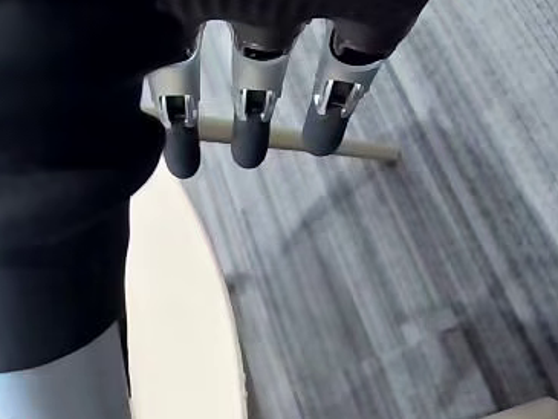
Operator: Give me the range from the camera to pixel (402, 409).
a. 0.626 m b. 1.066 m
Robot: a
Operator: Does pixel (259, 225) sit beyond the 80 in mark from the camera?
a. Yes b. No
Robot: b
